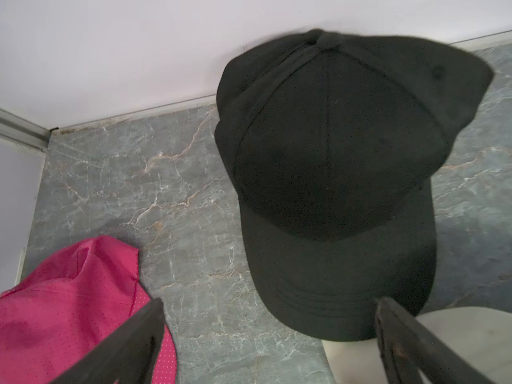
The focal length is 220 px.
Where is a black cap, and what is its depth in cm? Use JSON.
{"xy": [344, 112], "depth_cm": 13.3}
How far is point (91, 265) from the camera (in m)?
0.234
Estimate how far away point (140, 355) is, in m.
0.085
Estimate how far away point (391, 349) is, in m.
0.078
